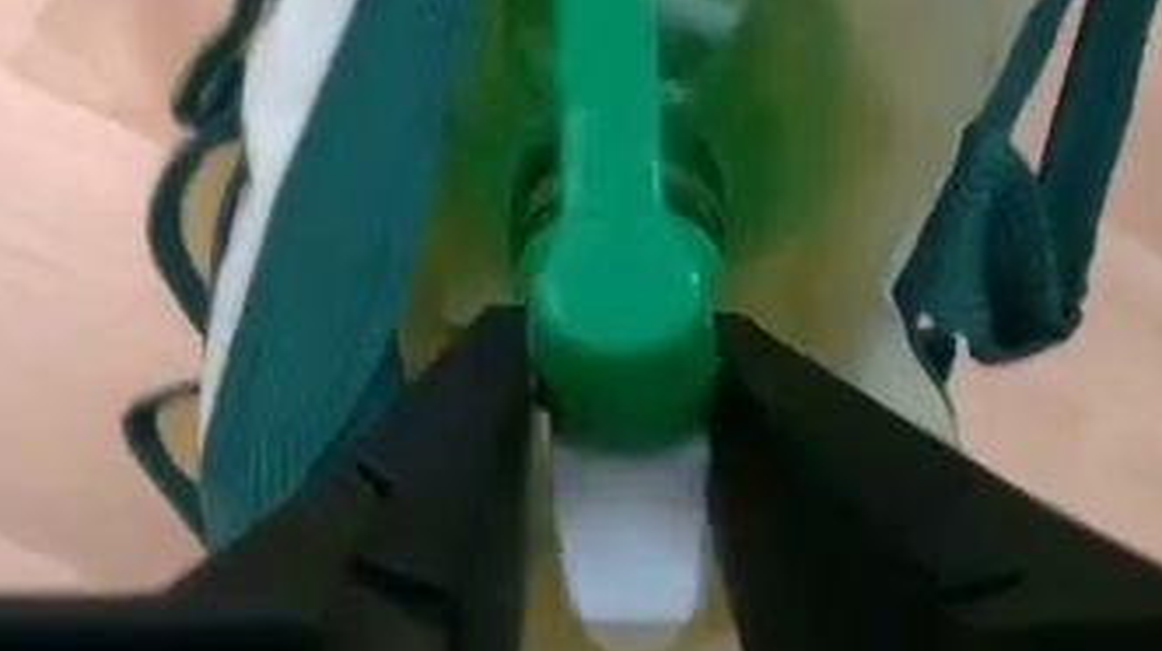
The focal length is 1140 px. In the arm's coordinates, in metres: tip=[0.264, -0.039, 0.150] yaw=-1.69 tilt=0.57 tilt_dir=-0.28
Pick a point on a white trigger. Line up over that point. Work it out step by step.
White trigger: pixel (628, 561)
Spot straight below the gripper: (626, 363)
Error right in the image ≈ -0.002 m
Error up in the image ≈ -0.017 m
Image right, in the arm's axes = (cos(yaw), sin(yaw)) = (cos(-1.69), sin(-1.69)) = (-0.119, -0.993)
Image up, in the arm's axes = (-sin(yaw), cos(yaw)) = (0.993, -0.119)
Move = error right * image right + error up * image up = -0.002 * (-0.119, -0.993) + (-0.017) * (0.993, -0.119) = (-0.017, 0.004) m
New position = tip + move = (0.264, -0.039) + (-0.017, 0.004) = (0.247, -0.035) m
Length of the move = sqrt((-0.017)^2 + 0.004^2) = 0.017 m
Already lined up (within 0.02 m)? 0.017 < 0.02, so yes
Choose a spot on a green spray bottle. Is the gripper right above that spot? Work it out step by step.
Green spray bottle: pixel (708, 71)
Spot straight below the gripper: (626, 363)
Error right in the image ≈ 0.015 m
Error up in the image ≈ 0.037 m
Image right, in the arm's axes = (cos(yaw), sin(yaw)) = (cos(-1.69), sin(-1.69)) = (-0.119, -0.993)
Image up, in the arm's axes = (-sin(yaw), cos(yaw)) = (0.993, -0.119)
Move = error right * image right + error up * image up = 0.015 * (-0.119, -0.993) + 0.037 * (0.993, -0.119) = (0.035, -0.019) m
New position = tip + move = (0.264, -0.039) + (0.035, -0.019) = (0.299, -0.058) m
Length of the move = sqrt(0.035^2 + (-0.019)^2) = 0.040 m
Lined up (within 0.02 m)? 0.040 >= 0.02, so no
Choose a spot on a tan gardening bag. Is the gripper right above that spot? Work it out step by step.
Tan gardening bag: pixel (323, 145)
Spot straight below the gripper: (626, 363)
Error right in the image ≈ -0.031 m
Error up in the image ≈ 0.023 m
Image right, in the arm's axes = (cos(yaw), sin(yaw)) = (cos(-1.69), sin(-1.69)) = (-0.119, -0.993)
Image up, in the arm's axes = (-sin(yaw), cos(yaw)) = (0.993, -0.119)
Move = error right * image right + error up * image up = -0.031 * (-0.119, -0.993) + 0.023 * (0.993, -0.119) = (0.027, 0.028) m
New position = tip + move = (0.264, -0.039) + (0.027, 0.028) = (0.291, -0.011) m
Length of the move = sqrt(0.027^2 + 0.028^2) = 0.039 m
Lined up (within 0.02 m)? 0.039 >= 0.02, so no
